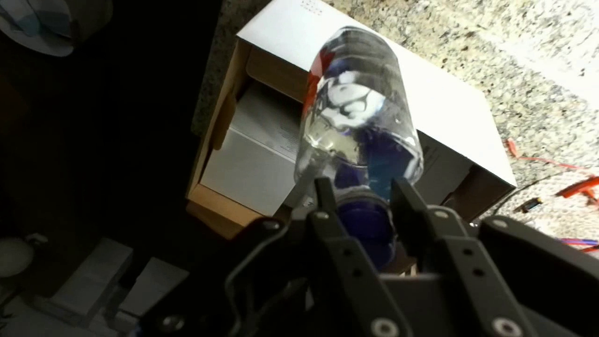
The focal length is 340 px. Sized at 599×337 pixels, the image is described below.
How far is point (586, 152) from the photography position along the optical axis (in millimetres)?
644

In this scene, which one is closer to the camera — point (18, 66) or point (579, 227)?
point (579, 227)

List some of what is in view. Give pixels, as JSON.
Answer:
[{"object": "clear bottle", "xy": [360, 107]}]

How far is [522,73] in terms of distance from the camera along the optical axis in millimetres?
582

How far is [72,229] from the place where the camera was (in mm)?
2350

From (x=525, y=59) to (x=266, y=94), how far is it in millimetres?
434

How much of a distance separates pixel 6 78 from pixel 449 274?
1.977 metres

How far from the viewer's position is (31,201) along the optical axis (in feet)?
7.104

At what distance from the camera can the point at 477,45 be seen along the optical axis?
0.570m

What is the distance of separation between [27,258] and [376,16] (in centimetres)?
300.3

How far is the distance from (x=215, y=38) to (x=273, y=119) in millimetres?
235

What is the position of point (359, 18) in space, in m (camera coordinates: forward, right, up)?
(0.584, 0.098, 0.257)

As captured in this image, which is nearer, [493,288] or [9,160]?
[493,288]

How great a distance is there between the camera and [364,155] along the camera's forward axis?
178 mm

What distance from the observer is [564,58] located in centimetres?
65.6

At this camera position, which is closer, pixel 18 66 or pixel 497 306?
pixel 497 306

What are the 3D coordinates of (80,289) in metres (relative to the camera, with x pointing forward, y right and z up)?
(2.817, -1.814, -0.990)

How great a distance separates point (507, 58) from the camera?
22.52 inches
